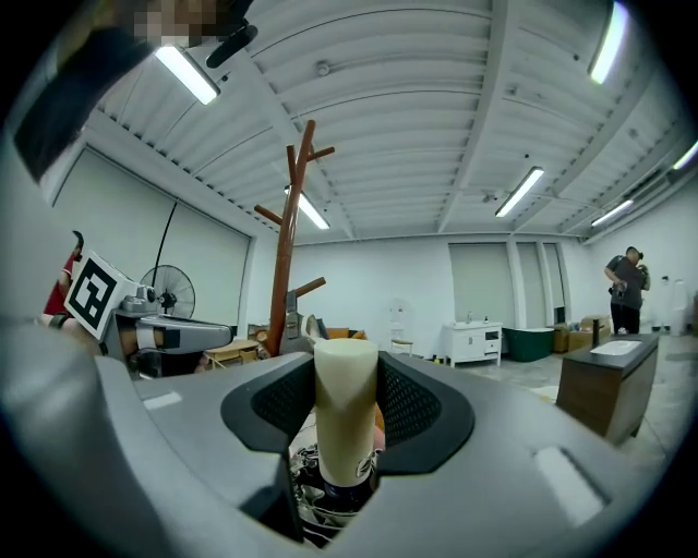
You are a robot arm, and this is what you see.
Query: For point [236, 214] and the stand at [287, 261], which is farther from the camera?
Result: Depth comparison of point [236, 214] and the stand at [287, 261]: the farther is point [236, 214].
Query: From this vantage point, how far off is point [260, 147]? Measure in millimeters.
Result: From the viewpoint of this photo, point [260, 147] is 1552 millimeters away.
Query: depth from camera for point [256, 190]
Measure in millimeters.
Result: Point [256, 190] has a depth from the camera of 2337 millimeters.
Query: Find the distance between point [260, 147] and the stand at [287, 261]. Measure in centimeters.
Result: The actual distance between point [260, 147] and the stand at [287, 261] is close to 213.0 centimeters.
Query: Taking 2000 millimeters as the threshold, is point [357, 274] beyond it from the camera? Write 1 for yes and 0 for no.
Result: 1
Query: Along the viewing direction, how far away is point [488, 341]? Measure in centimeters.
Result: Seen from the camera, point [488, 341] lies at a depth of 225.0 centimeters.
